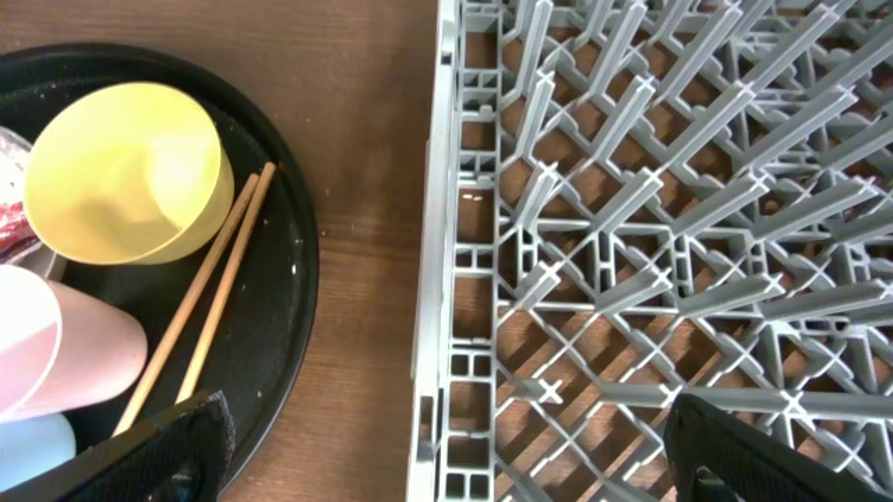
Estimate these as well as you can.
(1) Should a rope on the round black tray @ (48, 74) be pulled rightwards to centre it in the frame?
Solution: yes
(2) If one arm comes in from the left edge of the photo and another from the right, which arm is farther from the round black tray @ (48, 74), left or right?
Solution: right
